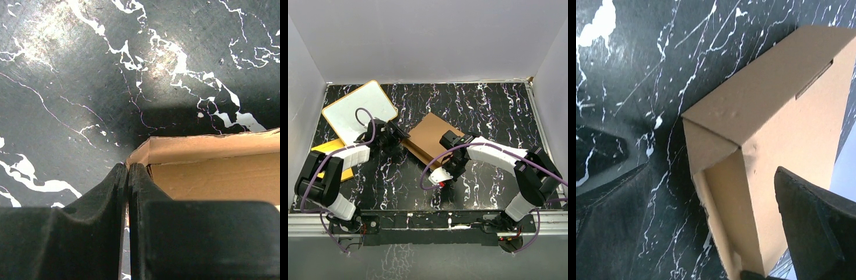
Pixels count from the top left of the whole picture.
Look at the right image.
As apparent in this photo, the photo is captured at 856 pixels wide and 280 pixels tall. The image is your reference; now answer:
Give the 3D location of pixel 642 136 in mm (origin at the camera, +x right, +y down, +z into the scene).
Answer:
(-50, -3, 155)

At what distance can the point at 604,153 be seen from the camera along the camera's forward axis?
14.0 centimetres

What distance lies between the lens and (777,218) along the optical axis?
239 millimetres

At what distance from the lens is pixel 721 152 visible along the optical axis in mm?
138

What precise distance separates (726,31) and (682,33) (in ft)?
0.139

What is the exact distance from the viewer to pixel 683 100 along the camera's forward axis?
17.1 cm

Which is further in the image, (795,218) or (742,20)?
(742,20)

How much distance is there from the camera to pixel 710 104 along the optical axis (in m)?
0.173

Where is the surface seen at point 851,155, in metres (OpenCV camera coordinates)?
(0.418, 0.046, 0.701)

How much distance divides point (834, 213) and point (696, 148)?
0.091 metres

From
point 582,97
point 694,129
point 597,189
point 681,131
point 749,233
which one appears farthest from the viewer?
point 749,233

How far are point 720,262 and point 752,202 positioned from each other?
20.6 centimetres

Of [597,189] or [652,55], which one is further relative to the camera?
[652,55]

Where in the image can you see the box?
(777, 111)

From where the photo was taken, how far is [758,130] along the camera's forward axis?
145mm

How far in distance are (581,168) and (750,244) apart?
0.613 ft

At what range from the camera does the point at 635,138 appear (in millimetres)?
152

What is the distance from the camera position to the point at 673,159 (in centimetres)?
18.5
